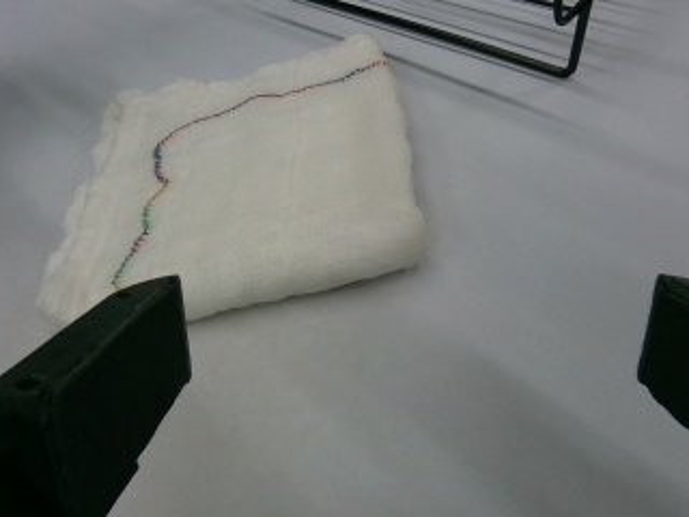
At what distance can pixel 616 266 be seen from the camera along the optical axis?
0.498ft

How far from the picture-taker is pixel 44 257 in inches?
8.24

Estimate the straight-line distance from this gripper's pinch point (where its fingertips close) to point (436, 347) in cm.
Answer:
4.6

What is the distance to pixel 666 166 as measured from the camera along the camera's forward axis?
171 millimetres

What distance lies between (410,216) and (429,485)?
0.268ft

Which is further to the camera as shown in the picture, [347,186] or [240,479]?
[347,186]

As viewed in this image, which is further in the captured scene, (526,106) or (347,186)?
(526,106)

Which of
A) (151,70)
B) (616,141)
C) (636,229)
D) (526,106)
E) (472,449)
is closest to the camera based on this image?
(472,449)

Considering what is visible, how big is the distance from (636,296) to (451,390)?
0.067 metres

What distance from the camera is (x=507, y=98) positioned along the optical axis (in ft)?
0.688

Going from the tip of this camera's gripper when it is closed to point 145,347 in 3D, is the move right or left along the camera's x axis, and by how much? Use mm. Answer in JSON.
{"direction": "left", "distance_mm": 48}

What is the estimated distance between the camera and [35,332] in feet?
0.610

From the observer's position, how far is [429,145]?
7.93 inches

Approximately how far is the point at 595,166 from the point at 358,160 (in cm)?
9.2

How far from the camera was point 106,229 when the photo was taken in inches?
7.41

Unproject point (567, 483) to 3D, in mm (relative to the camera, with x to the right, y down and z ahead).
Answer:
(59, 59, 120)

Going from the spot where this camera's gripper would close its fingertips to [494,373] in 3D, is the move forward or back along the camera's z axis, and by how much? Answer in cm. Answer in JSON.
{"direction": "forward", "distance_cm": 2.8}

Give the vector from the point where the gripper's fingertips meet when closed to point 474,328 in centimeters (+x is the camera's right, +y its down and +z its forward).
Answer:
(2.7, 1.6, 3.8)

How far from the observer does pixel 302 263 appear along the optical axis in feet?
0.521

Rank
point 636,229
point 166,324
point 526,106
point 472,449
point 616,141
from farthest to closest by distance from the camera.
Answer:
point 526,106 → point 616,141 → point 636,229 → point 472,449 → point 166,324

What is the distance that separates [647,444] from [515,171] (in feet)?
0.350

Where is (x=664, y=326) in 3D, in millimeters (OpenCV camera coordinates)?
(56, 12, 79)

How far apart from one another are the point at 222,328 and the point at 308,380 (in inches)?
1.55

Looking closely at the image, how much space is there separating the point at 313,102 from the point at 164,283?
5.55 inches

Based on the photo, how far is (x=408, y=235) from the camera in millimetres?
154

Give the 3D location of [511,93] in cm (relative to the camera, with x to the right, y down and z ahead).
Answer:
(7.7, -7.6, 21.0)

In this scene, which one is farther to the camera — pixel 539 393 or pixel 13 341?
pixel 13 341
